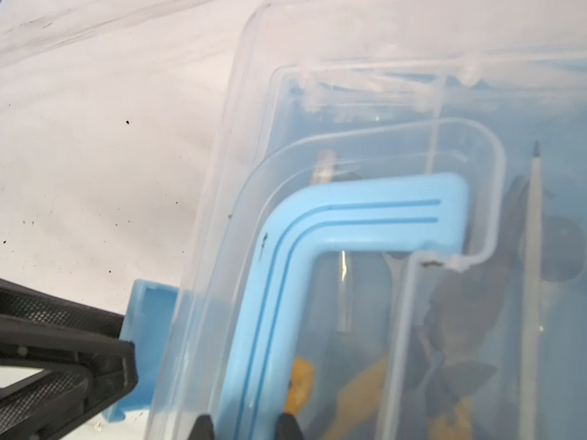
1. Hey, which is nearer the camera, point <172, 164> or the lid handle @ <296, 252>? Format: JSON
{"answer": "lid handle @ <296, 252>"}
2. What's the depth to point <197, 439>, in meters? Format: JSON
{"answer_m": 0.077}
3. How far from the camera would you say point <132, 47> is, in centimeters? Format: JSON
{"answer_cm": 32.1}
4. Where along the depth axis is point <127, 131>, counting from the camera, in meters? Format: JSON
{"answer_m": 0.296}
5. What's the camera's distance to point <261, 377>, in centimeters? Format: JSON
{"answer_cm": 9.4}
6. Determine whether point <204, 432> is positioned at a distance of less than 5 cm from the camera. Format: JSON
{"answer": false}
